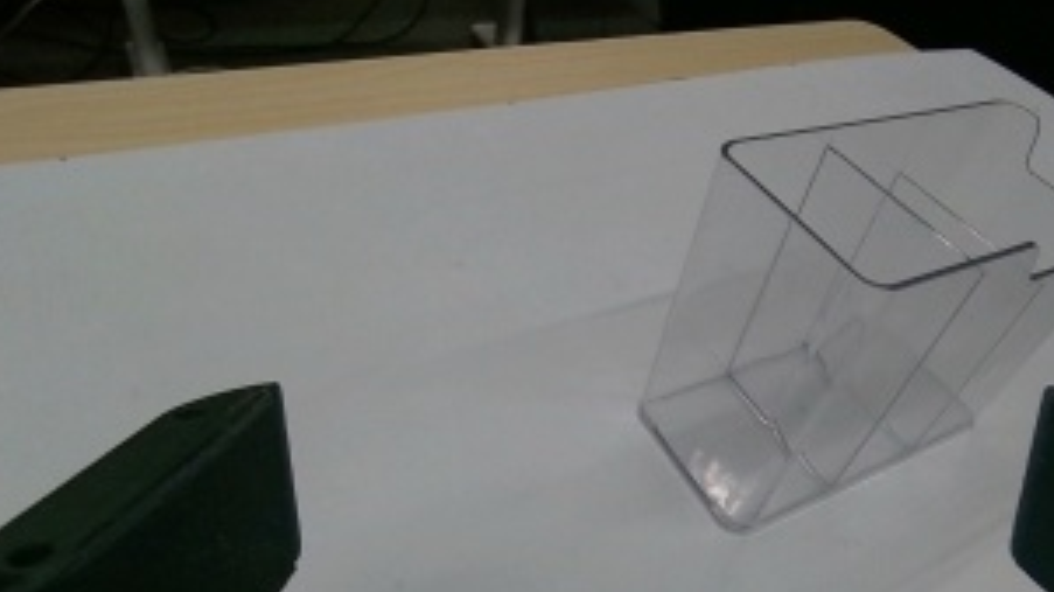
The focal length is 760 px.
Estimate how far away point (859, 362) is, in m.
0.186
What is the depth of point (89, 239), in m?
0.272
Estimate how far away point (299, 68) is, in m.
0.412
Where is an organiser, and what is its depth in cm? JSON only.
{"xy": [821, 373], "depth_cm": 18.8}
